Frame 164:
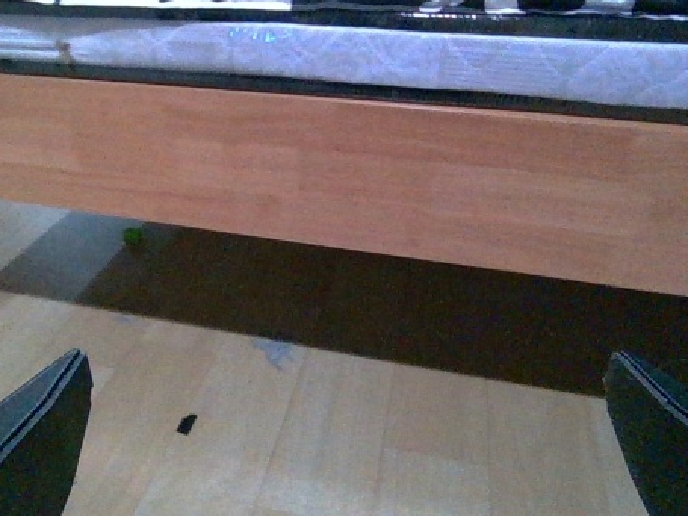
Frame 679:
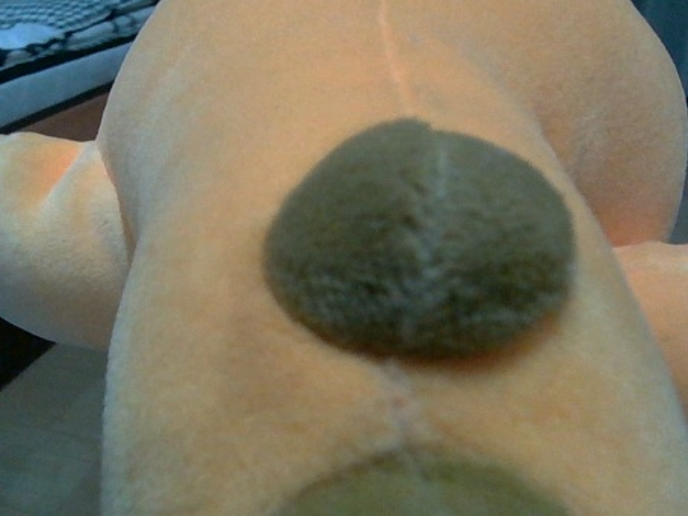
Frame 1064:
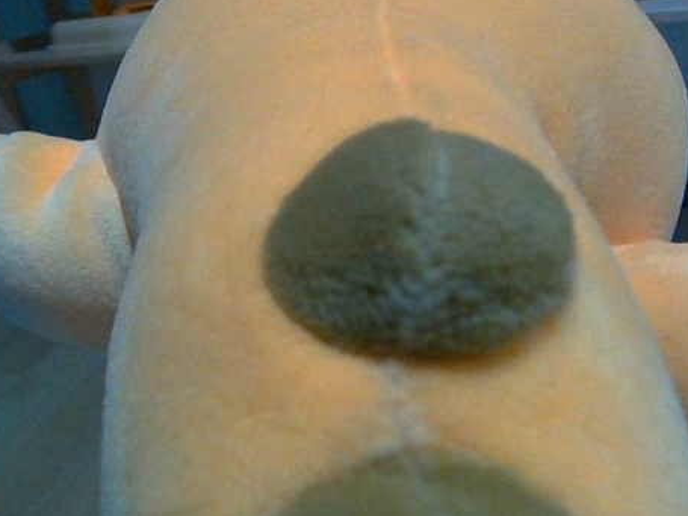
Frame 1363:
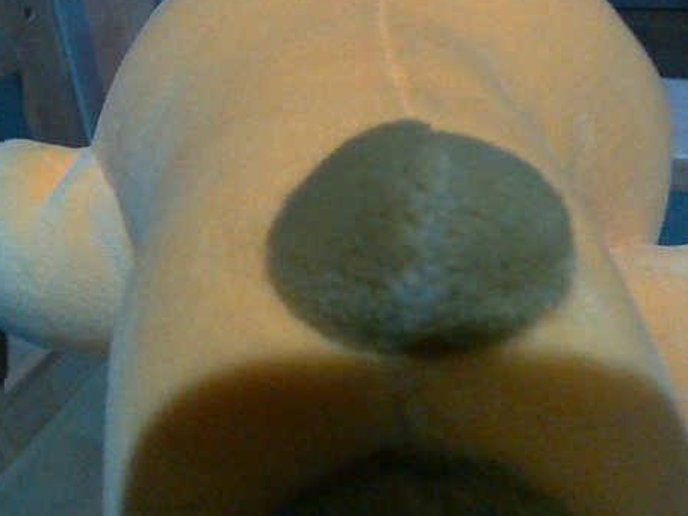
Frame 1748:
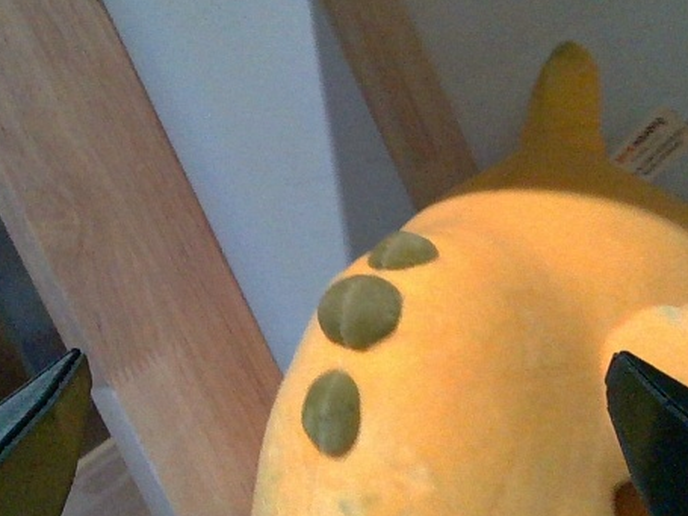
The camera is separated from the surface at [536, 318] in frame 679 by 0.079m.
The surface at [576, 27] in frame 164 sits 0.548m from the camera.
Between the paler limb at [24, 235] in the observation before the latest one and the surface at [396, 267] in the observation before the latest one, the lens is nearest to the surface at [396, 267] in the observation before the latest one.
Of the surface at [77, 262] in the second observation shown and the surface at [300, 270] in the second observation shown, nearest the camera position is the surface at [300, 270] in the second observation shown.
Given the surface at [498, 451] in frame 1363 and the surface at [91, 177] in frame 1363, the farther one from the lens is the surface at [91, 177] in frame 1363.
